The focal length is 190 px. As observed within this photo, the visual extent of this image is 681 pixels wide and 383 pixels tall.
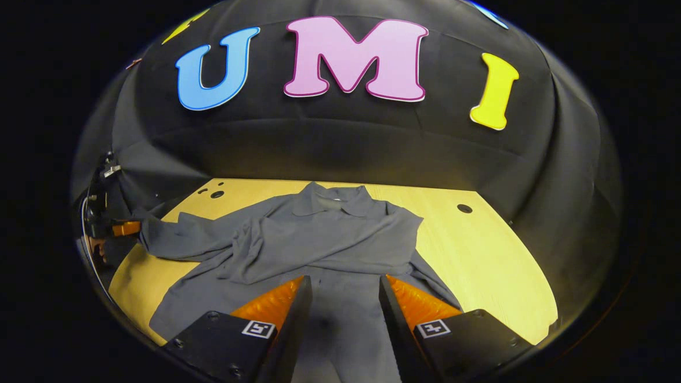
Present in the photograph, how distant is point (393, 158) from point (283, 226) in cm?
37.3

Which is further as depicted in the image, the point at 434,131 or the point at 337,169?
the point at 337,169

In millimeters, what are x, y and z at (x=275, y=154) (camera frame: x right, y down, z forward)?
(-203, -133, 552)

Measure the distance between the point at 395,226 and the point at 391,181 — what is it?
0.234 metres

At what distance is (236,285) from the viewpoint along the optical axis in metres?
0.258

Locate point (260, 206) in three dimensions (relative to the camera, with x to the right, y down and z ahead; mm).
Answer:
(-224, 47, 482)

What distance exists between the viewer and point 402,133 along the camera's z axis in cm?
47.2

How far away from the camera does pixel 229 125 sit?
46.2 cm

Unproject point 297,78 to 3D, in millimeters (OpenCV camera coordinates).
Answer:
(-107, -320, 375)

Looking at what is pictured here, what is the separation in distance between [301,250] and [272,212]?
0.179 metres

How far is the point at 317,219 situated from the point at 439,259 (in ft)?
0.988

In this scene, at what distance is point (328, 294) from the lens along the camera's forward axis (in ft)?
0.852

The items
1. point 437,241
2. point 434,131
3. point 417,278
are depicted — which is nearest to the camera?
point 417,278

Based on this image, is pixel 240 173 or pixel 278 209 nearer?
pixel 278 209

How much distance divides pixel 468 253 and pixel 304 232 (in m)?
0.379

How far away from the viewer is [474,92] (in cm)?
34.5

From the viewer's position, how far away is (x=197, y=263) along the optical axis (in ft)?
0.971

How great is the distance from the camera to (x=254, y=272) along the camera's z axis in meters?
0.281

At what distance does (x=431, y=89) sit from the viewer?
370 millimetres

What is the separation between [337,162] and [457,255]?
436 mm

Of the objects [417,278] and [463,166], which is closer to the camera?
[417,278]

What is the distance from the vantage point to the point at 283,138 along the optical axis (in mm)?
513

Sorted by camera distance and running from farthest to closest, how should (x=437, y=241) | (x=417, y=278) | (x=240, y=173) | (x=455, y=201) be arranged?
(x=240, y=173) → (x=455, y=201) → (x=437, y=241) → (x=417, y=278)
